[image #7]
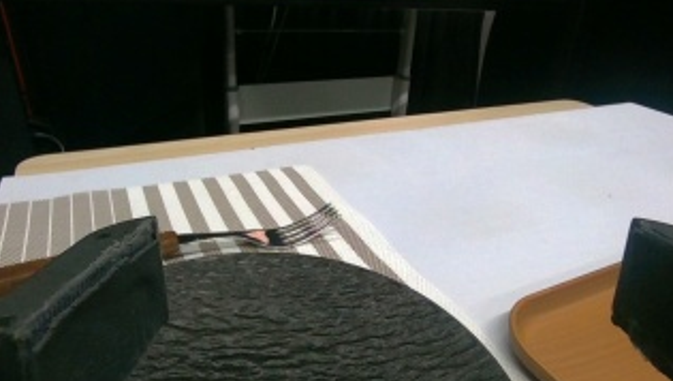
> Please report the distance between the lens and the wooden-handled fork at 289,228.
Around 328mm
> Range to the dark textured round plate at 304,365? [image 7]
Around 204mm
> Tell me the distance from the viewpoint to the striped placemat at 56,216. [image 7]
Around 321mm
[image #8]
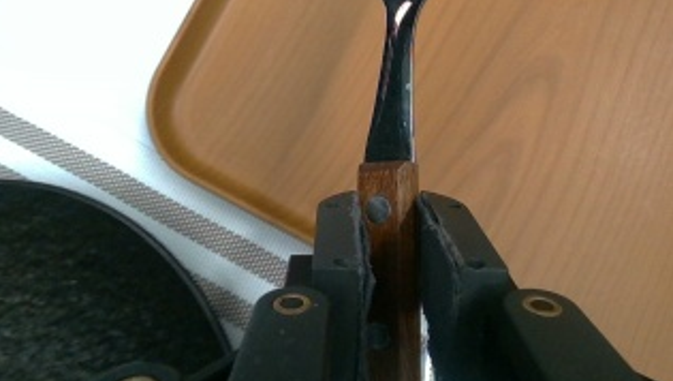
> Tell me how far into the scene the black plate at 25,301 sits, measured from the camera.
Around 192mm
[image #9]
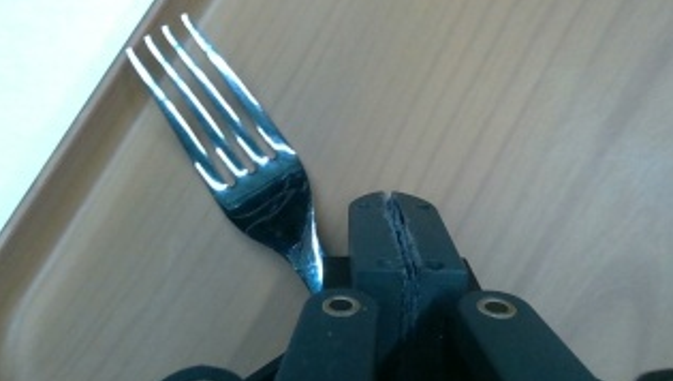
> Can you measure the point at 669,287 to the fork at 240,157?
Around 115mm
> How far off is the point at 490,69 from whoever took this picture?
Around 129mm
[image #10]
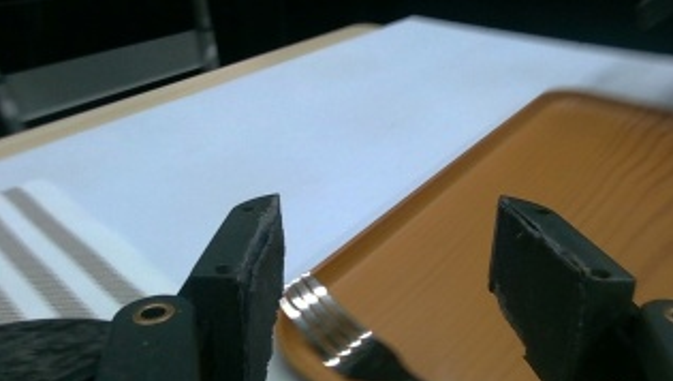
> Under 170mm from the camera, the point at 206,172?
Nope
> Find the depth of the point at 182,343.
Around 61mm
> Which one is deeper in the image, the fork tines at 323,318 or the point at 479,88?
The point at 479,88
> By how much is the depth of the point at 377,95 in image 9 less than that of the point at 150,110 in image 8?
66mm
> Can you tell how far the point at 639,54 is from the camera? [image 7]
Around 1129mm
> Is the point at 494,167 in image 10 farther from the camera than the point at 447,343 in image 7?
Yep
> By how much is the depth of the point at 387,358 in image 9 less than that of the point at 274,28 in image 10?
1853mm
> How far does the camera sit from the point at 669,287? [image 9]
Around 111mm
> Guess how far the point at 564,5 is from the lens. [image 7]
Around 1366mm
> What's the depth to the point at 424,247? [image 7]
Around 317mm
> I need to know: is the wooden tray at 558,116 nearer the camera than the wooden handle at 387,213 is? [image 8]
Nope
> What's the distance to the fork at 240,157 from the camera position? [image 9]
Around 128mm
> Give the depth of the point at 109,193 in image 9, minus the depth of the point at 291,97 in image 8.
-72mm
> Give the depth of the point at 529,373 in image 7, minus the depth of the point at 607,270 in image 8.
35mm
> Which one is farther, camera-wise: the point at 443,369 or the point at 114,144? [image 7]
The point at 114,144
